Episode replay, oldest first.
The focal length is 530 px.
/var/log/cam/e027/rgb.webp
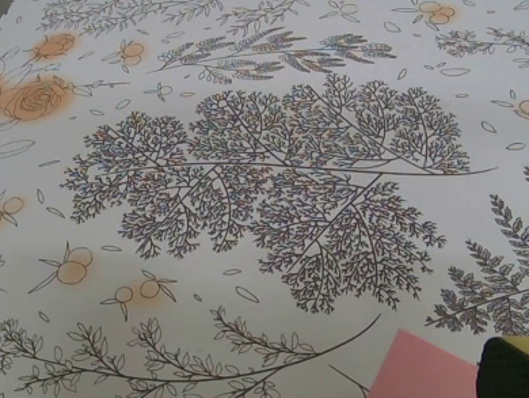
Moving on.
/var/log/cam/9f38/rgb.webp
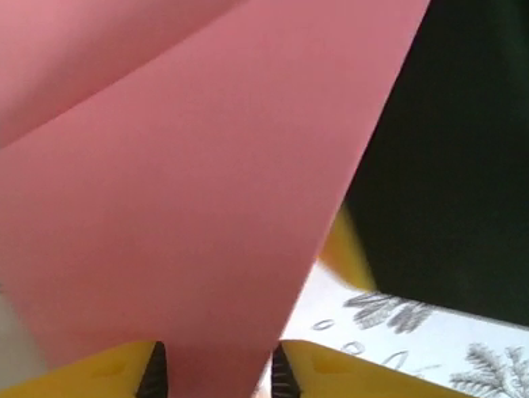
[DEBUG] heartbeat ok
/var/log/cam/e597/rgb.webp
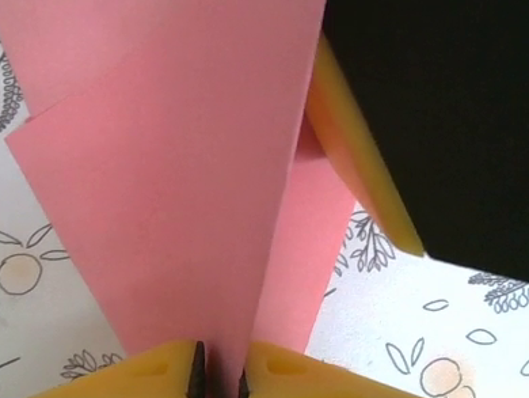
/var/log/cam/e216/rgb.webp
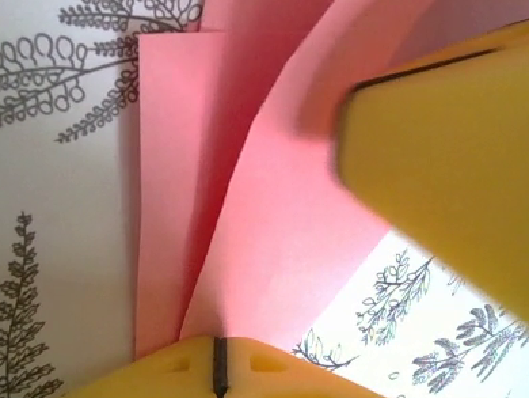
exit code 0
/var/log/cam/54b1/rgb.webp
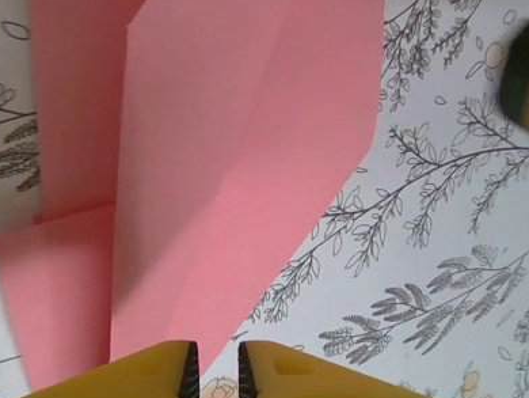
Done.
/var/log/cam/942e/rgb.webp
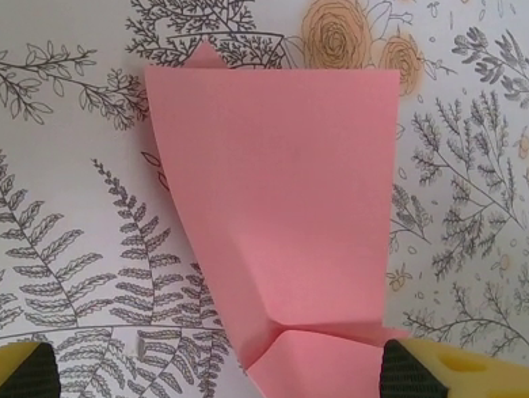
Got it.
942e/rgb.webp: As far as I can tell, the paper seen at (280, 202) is 18.6 cm from the camera.
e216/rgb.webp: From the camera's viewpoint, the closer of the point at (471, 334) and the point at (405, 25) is the point at (405, 25).
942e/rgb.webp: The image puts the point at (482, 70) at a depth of 28.6 cm.
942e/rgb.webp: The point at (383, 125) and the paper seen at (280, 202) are 4.6 cm apart.
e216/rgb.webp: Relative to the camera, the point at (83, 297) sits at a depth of 7.5 cm.
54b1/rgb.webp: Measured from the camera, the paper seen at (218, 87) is 12.9 cm away.
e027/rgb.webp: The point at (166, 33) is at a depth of 26.1 cm.
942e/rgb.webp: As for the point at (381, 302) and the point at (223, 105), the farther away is the point at (381, 302).
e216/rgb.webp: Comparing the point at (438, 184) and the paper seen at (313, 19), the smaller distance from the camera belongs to the point at (438, 184).
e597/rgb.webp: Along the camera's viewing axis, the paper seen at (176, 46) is 10.1 cm out.
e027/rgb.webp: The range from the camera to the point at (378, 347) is 16.4 cm.
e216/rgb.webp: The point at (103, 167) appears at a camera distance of 7.1 cm.
